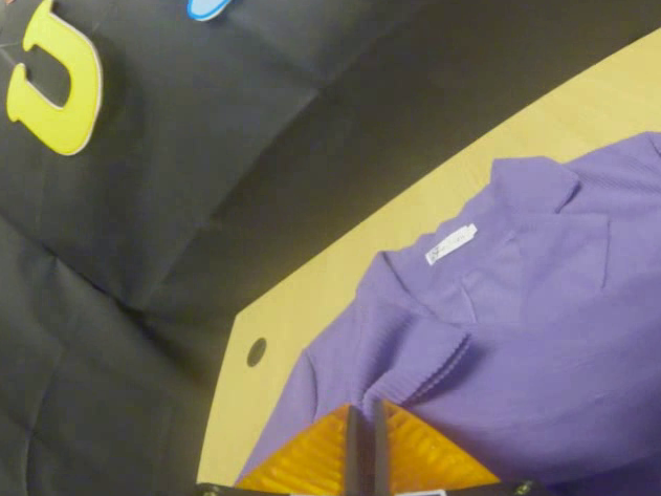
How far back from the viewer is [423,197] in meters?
0.359

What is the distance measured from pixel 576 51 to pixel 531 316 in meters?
0.346

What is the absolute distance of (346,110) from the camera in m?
0.354

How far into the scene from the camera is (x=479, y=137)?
1.138ft

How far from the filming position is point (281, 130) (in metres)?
0.386

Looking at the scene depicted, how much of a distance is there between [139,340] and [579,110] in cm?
116.2

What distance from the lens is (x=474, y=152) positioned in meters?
0.330

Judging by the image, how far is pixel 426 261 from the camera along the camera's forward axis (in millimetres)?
267

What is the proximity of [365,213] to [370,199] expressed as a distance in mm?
26

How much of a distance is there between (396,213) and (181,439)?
109.5cm

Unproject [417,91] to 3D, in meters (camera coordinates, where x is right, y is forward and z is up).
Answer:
(0.091, 0.323, 0.195)

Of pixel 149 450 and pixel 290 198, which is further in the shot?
pixel 149 450

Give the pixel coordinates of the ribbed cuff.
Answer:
[423,373]

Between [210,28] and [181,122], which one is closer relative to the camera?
[210,28]

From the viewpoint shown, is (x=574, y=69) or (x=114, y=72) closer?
(x=574, y=69)

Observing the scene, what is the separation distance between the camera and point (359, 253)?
15.74 inches

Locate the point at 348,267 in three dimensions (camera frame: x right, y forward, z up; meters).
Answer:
(0.021, 0.401, -0.027)

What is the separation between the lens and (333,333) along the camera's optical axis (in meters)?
0.303
